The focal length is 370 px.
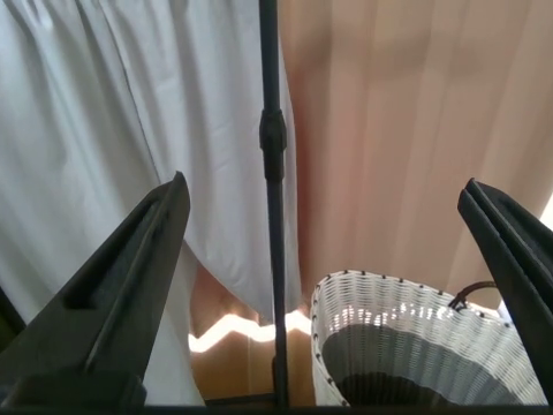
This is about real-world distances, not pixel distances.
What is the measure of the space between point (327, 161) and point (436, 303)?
386 millimetres

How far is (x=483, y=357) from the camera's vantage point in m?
0.68

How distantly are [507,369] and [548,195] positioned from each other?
0.51m

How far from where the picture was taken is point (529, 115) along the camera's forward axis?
854 millimetres

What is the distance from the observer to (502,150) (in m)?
0.91

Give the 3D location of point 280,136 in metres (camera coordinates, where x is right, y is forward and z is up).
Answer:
(0.006, 0.539, 0.102)

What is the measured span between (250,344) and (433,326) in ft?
1.78

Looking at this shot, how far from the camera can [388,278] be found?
2.382ft

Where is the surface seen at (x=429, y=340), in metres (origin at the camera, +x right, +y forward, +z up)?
(0.312, 0.742, -0.273)

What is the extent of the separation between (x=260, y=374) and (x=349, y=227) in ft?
1.51

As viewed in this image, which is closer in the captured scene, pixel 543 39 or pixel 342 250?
pixel 543 39

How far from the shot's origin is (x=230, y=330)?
43.47 inches

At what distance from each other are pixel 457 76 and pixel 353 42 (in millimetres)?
257

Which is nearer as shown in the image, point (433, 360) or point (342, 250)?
point (433, 360)

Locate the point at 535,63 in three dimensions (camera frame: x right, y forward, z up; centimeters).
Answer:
(57.3, 78.6, 31.8)

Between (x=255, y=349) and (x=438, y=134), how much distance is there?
752mm

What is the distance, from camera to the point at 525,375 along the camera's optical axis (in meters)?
0.62

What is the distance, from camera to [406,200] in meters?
0.97

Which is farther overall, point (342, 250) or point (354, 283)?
point (342, 250)

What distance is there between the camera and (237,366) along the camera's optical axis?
1020 millimetres

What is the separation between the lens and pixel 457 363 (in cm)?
72.8
